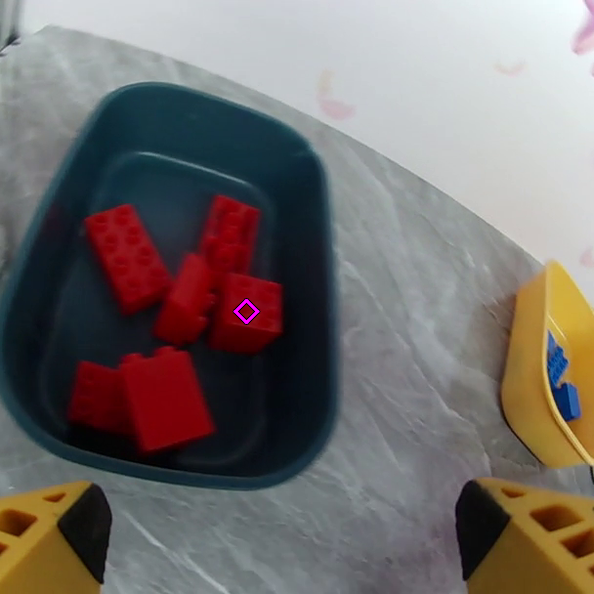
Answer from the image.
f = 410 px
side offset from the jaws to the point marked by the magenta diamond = Left: 23 mm.
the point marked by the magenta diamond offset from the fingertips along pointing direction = 142 mm.
